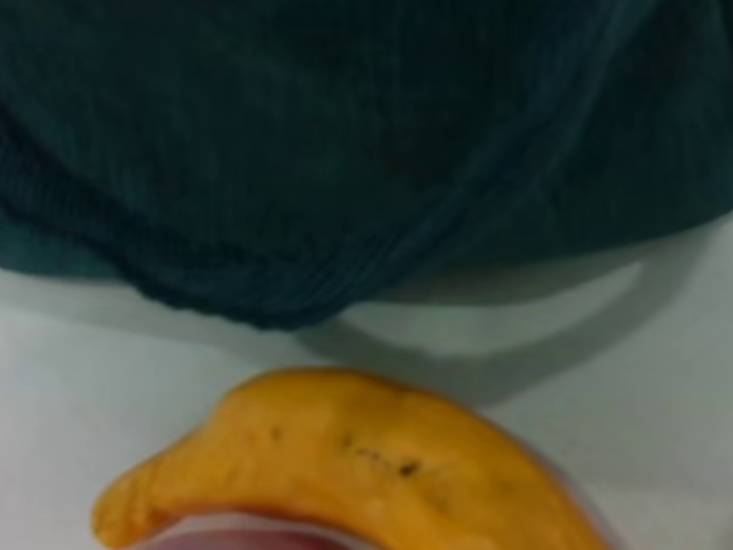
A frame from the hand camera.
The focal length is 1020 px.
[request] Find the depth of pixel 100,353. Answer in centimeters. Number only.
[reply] 26.9
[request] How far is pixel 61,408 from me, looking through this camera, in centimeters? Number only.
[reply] 26.5
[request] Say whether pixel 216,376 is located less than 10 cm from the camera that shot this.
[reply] no
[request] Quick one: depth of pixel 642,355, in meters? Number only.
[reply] 0.243
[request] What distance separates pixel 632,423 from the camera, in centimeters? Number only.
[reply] 23.6
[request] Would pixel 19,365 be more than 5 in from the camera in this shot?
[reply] yes
